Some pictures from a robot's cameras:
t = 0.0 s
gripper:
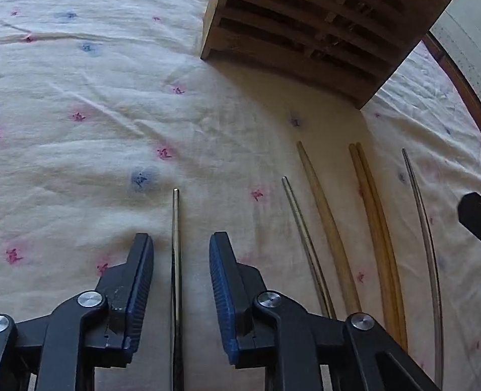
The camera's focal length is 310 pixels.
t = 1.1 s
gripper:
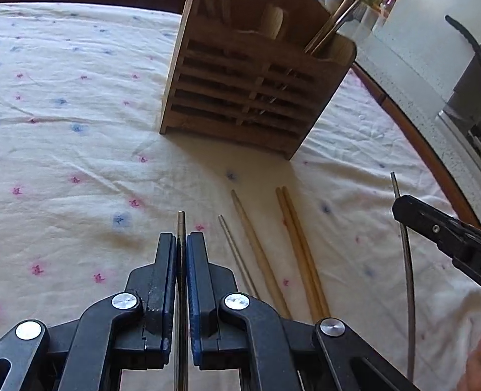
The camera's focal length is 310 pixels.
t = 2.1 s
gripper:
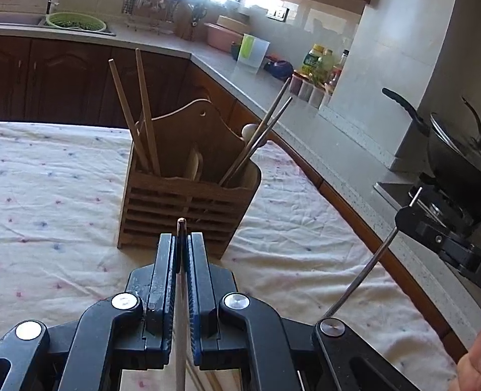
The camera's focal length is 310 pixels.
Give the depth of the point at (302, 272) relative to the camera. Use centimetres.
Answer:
From the viewpoint of this photo, the point at (302, 272) is 45.6 cm away.
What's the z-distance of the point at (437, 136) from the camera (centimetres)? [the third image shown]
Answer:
The distance between the camera and the point at (437, 136) comes out to 64.3 cm.
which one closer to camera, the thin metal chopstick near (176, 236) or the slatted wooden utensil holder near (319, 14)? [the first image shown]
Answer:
Of the slatted wooden utensil holder near (319, 14) and the thin metal chopstick near (176, 236), the one nearer the lens is the thin metal chopstick.
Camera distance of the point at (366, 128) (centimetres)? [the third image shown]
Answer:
The z-distance from the camera to the point at (366, 128) is 95.8 cm.
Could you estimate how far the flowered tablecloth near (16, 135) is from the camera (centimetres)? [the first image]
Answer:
The camera is separated from the flowered tablecloth near (16, 135) by 11.9 cm.
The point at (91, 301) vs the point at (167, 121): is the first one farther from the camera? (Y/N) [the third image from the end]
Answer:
N
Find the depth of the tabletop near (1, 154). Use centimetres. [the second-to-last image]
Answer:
The distance between the lens and the tabletop near (1, 154) is 18.6 cm.
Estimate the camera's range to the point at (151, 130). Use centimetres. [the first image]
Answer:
The range from the camera to the point at (151, 130) is 15.1 cm.
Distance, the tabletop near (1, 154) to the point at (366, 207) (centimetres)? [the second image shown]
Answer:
The direct distance between the tabletop near (1, 154) and the point at (366, 207) works out to 35.9 cm.
